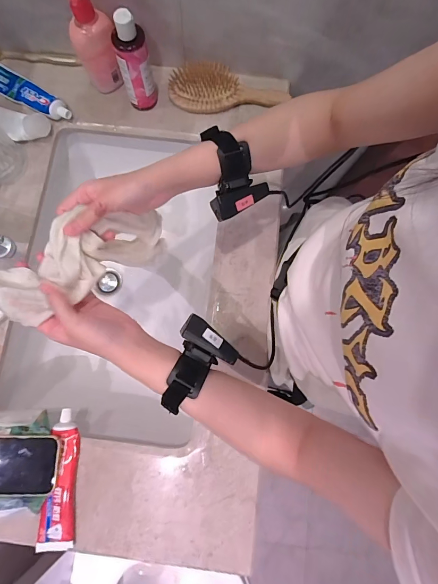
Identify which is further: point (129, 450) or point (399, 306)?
point (129, 450)

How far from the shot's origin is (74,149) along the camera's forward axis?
608 mm

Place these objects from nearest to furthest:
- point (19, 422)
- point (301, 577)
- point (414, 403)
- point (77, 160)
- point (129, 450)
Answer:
point (414, 403), point (19, 422), point (129, 450), point (77, 160), point (301, 577)

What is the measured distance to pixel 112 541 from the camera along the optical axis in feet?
1.57

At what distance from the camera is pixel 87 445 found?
49.3cm

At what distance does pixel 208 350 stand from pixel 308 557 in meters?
1.50

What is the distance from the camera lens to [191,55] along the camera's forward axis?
1.770ft

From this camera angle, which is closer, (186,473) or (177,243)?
(186,473)

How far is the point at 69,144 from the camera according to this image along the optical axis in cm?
60.1

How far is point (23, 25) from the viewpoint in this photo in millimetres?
513

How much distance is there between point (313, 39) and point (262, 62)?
3.60 inches

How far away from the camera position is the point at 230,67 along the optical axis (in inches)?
21.93

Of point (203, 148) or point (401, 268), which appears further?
point (203, 148)

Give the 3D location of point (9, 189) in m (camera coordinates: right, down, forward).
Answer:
(-0.370, -0.185, 0.535)

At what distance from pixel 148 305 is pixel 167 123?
35.9 centimetres

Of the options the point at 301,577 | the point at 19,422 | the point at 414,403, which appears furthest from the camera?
the point at 301,577

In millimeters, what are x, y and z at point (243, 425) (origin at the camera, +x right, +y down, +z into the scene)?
(23, 128, 340)

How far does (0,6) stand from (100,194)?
0.46 metres

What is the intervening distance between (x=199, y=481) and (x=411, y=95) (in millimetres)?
523

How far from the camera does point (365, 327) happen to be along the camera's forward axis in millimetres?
244

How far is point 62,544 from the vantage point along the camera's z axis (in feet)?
1.52

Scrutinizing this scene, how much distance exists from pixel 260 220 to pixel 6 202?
442mm

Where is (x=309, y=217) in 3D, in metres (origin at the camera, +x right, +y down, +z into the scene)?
(0.137, -0.121, 0.495)
